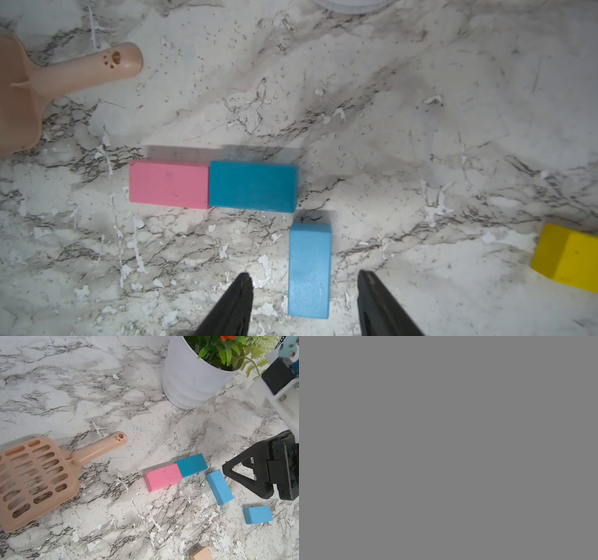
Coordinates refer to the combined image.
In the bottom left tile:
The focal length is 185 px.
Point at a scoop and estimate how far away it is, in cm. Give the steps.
Location: (27, 480)
Edge pixels: (38, 437), (72, 496)
Span in pixels = √((72 - 38)² + (496 - 437)²) = 68 px
Actual span ≈ 8.6 cm
Depth = focal length · actual span / span in pixels = 185 · 8.6 / 68 = 23.4 cm
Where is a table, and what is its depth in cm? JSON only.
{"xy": [13, 378], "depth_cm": 27.5}
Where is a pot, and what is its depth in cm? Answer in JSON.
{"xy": [189, 378], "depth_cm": 30.3}
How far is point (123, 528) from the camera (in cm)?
26.9
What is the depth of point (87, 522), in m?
0.254
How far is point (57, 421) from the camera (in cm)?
28.1
